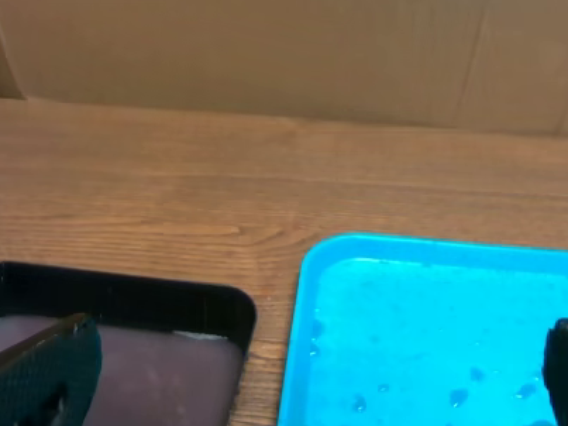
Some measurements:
How much more forward travel do the fingers need to be level with the light blue plate @ x=426, y=315?
17.7 cm

In order to align with the light blue plate @ x=426, y=315, should the arm translate left or right?
Right

